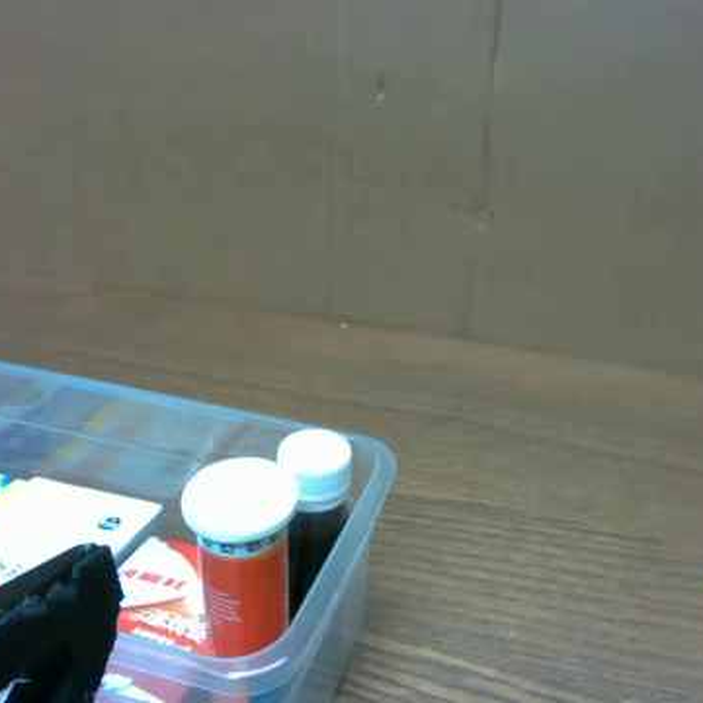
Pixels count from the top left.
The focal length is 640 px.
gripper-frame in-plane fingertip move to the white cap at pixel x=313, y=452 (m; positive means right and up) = (-0.04, -0.07)
